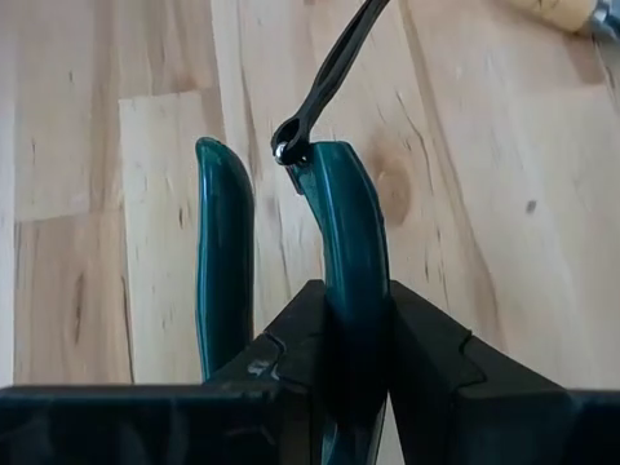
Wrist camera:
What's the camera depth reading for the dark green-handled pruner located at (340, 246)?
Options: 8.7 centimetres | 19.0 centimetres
8.7 centimetres
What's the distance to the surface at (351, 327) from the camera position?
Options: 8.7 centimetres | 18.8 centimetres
8.7 centimetres
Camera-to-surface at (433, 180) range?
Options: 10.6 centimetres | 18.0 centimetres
18.0 centimetres
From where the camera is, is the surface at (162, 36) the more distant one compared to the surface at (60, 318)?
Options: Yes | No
Yes
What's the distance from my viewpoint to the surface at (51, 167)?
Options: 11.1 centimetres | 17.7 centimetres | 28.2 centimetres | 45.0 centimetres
17.7 centimetres
